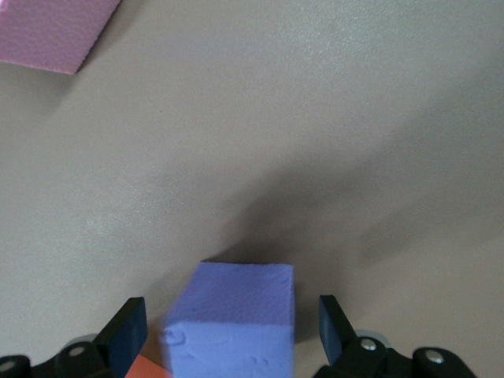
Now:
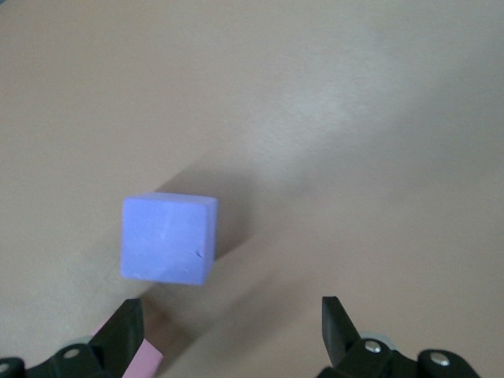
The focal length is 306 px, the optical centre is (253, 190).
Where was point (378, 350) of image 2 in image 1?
on the gripper
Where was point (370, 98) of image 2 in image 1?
out of view
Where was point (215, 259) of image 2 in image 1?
out of view
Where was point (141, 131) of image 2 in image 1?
out of view
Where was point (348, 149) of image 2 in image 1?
out of view
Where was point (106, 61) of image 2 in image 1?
out of view
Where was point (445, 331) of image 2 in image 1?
out of view
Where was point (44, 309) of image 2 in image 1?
out of view
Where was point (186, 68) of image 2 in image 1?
out of view
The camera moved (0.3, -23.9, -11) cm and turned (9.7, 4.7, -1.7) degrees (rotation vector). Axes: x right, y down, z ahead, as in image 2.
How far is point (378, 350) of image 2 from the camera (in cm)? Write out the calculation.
Match in image 1: it moves with the camera, so can't triangulate
Depth ≈ 10.1 cm
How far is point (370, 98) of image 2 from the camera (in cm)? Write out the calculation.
Match in image 1: out of view, so can't triangulate
Depth ≈ 26.0 cm
